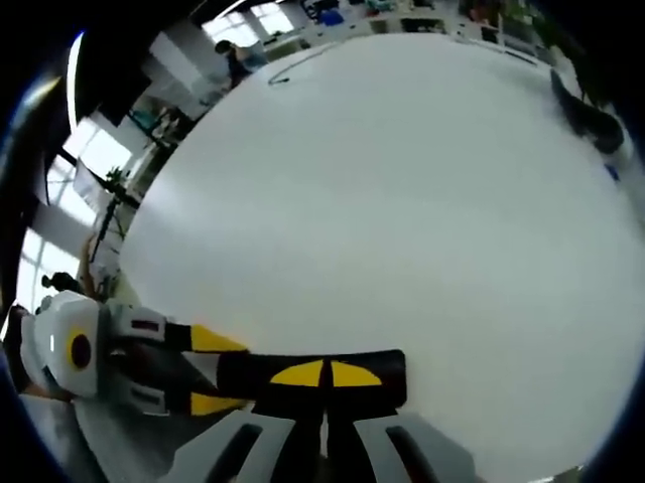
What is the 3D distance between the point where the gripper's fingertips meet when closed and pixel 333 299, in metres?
0.040

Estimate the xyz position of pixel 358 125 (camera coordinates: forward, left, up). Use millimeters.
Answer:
(226, -43, 169)

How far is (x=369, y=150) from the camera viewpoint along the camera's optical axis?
202 millimetres

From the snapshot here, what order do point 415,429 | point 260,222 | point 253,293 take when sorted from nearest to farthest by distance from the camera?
point 415,429 < point 253,293 < point 260,222

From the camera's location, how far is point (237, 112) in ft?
1.472

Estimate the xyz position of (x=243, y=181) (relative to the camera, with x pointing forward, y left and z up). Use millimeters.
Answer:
(268, 113, 109)

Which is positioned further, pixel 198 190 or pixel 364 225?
pixel 198 190

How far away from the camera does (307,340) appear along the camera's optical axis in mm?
153

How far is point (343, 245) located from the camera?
172 mm

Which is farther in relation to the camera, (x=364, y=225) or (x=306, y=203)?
(x=306, y=203)

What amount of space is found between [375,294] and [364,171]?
12.0 cm

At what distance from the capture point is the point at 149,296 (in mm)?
276

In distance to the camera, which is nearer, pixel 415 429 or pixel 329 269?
pixel 415 429

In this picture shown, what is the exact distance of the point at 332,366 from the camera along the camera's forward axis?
0.096 metres

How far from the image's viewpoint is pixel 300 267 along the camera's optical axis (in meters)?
0.179

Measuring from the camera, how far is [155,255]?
31.5 centimetres

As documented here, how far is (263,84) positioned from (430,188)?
696mm

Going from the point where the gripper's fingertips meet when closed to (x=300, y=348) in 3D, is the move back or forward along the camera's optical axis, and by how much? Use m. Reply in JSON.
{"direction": "forward", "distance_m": 0.025}

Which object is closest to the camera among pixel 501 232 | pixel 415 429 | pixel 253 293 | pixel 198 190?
pixel 415 429

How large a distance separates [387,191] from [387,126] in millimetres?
105

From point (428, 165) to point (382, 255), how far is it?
4.00 inches

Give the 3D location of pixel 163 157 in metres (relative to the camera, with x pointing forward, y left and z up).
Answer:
(1.449, 1.550, 0.992)

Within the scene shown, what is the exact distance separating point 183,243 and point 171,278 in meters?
0.058

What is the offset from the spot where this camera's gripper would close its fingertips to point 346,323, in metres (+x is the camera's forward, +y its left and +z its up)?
(0.020, -0.004, 0.010)

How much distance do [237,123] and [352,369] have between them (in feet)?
1.749

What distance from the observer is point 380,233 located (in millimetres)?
163

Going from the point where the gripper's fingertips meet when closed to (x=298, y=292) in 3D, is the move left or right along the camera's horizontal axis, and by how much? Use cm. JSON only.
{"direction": "left", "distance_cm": 3.2}
